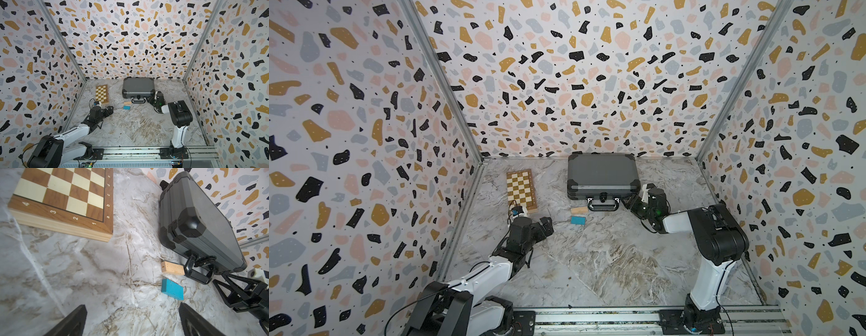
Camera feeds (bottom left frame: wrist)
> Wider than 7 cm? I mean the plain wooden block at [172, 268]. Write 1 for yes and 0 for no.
0
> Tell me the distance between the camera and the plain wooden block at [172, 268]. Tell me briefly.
That's 24.1 cm.
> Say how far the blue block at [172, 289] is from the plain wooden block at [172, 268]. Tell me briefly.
That's roughly 5.0 cm.
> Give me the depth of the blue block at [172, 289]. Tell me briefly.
The blue block at [172, 289] sits about 21.6 cm away.
